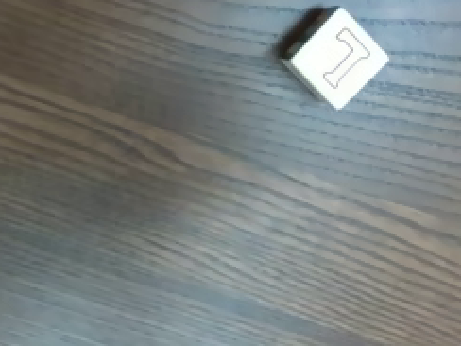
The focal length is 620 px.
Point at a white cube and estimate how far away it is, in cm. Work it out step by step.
Position in the image: (337, 57)
Opposite edges: (308, 30), (364, 86)
Apparent size = √((364 − 308)² + (86 − 30)²) = 79 px
Actual size ≈ 3.3 cm
Distance = focal length × actual size / apparent size = 620 × 3.3 / 79 = 25.9 cm
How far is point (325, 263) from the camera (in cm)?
31.6
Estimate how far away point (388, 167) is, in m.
0.299
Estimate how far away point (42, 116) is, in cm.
29.2
